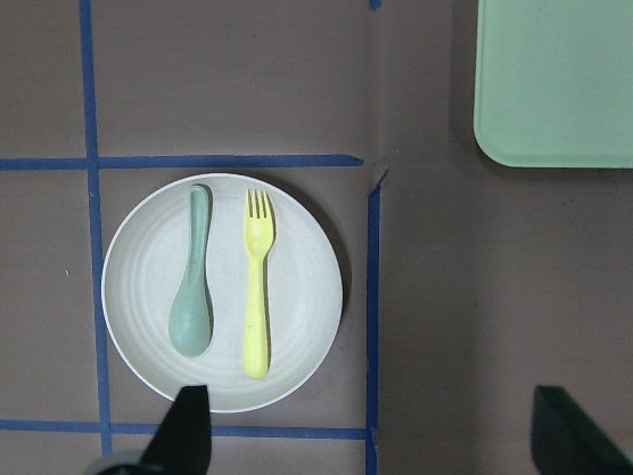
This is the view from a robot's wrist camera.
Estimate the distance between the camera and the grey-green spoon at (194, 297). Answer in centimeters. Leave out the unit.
46.1
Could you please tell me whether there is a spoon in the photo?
Yes, there is.
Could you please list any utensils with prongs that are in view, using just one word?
Fork
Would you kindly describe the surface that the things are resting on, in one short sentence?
They are on a flat grey-brown surface marked with strips of blue tape.
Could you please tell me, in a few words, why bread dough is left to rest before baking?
So that it can rise
